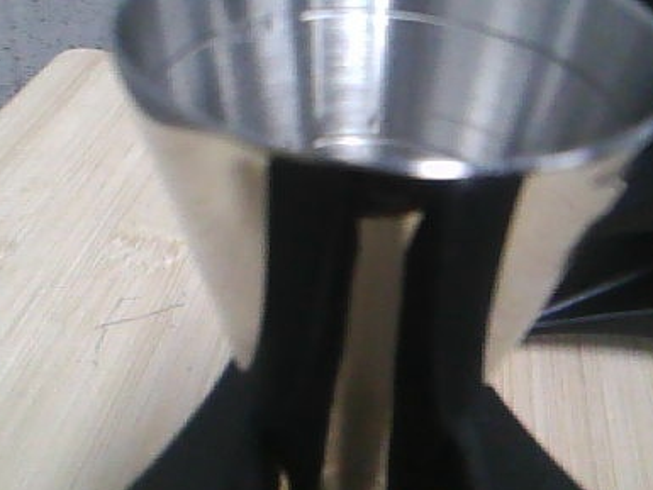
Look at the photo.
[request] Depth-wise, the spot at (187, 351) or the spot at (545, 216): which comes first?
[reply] the spot at (545, 216)
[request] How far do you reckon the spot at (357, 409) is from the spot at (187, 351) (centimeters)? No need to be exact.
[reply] 12 cm
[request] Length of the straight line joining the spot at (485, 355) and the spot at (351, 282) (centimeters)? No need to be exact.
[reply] 2 cm
